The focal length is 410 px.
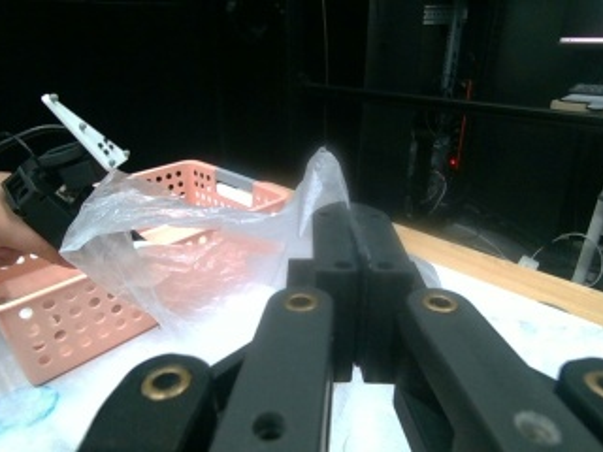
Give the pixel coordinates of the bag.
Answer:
(198, 234)

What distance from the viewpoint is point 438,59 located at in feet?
6.001

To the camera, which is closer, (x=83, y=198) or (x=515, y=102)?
(x=83, y=198)

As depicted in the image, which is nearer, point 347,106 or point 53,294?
point 53,294

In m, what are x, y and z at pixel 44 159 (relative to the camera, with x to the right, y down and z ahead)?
(-0.207, -0.054, 0.334)

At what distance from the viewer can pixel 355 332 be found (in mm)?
85

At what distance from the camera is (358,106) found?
1.496 m

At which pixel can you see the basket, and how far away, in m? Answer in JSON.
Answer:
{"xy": [76, 302], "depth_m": 0.322}

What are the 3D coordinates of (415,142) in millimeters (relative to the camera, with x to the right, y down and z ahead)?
(511, -375, 1817)

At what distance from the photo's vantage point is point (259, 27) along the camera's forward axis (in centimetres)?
132.6

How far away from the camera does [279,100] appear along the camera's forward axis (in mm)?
1437

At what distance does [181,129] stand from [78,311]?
39.19 inches

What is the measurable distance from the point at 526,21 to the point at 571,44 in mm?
459

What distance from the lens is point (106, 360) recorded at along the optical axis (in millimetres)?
349

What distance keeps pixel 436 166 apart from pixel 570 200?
58.9 centimetres

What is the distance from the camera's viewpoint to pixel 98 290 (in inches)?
12.99

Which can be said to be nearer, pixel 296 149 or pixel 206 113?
pixel 206 113

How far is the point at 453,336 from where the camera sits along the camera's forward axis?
0.210 feet

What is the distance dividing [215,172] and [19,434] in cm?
33.9
